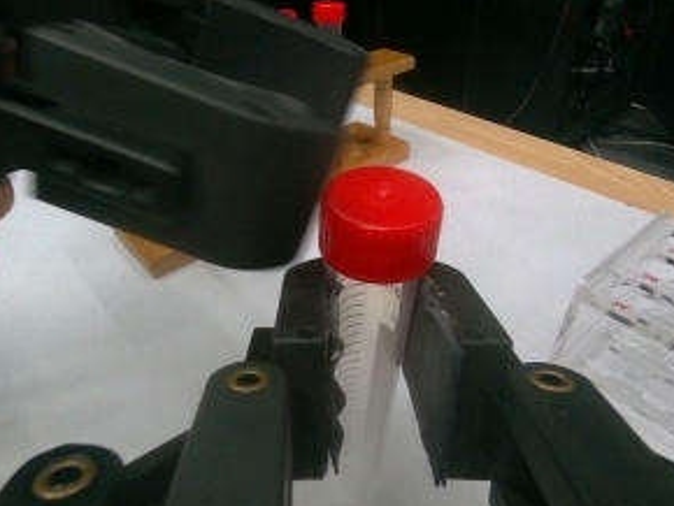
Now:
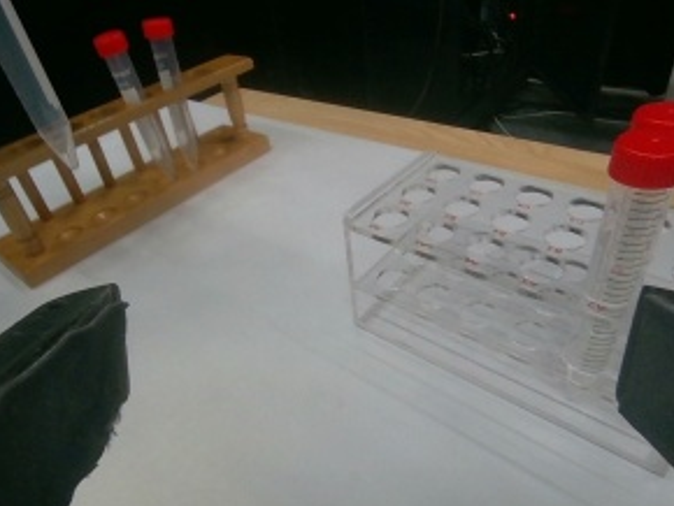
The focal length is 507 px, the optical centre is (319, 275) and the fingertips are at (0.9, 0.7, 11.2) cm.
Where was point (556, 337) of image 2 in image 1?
out of view
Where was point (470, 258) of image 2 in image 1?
out of view
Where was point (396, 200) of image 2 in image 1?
[636, 272]
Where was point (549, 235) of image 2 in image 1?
out of view
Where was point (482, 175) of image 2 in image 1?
out of view
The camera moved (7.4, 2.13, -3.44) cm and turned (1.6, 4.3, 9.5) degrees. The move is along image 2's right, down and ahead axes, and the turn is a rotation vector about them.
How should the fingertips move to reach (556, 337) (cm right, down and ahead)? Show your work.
Same point in image 1: out of view, so can't triangulate
Depth ≈ 21.8 cm
Right of the camera = (x - centre x) * depth / focal length = (556 - 319) * 21.8 / 507 = 10.2 cm
Down from the camera = (y - centre y) * depth / focal length = (337 - 275) * 21.8 / 507 = 2.7 cm
From the fingertips = (right, down, depth) - fingertips = (10.2, 2.7, 21.8) - (0.9, 0.7, 11.2) = (9.3, 2.0, 10.6) cm
If I closed now, would that point be between the fingertips? no
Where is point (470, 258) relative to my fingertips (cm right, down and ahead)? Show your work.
Same point in image 1: out of view, so can't triangulate
Depth ≈ 21.0 cm
Right of the camera = (x - centre x) * depth / focal length = (470 - 319) * 21.0 / 507 = 6.3 cm
Down from the camera = (y - centre y) * depth / focal length = (258 - 275) * 21.0 / 507 = -0.7 cm
From the fingertips = (right, down, depth) - fingertips = (6.3, -0.7, 21.0) - (0.9, 0.7, 11.2) = (5.4, -1.4, 9.8) cm
If I closed now, would that point be between the fingertips? no
